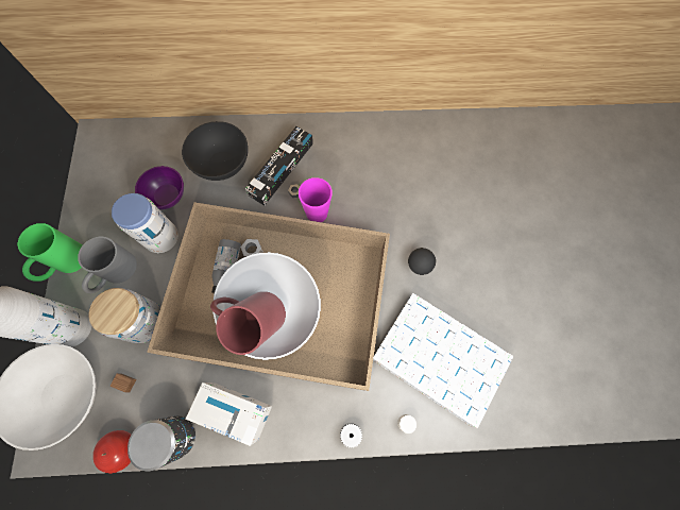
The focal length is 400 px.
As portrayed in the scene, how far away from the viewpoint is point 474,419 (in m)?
0.718

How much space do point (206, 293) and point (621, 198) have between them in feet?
3.113

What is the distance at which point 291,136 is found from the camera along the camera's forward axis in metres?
0.899

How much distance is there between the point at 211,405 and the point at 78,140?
2.308 feet

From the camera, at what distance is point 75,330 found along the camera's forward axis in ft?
2.440

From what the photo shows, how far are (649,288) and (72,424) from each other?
1172 millimetres

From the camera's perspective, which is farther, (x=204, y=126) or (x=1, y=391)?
(x=204, y=126)

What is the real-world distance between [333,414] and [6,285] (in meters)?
1.533

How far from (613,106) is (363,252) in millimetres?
746

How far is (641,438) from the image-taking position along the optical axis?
0.745 meters

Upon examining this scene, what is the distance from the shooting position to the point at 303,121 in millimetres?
957

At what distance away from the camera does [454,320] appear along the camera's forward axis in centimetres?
77.5

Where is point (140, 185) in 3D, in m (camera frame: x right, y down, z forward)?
(-0.432, -0.151, 0.857)

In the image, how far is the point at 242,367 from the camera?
0.699m

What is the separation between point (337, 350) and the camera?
30.80 inches

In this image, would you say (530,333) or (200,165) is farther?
(200,165)

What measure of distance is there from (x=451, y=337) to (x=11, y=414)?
81.6 cm

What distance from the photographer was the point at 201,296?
81.1 centimetres

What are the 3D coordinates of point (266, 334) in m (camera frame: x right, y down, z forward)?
(-0.120, 0.129, 0.642)

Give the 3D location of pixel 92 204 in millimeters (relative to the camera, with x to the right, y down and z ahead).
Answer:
(-547, -112, 875)
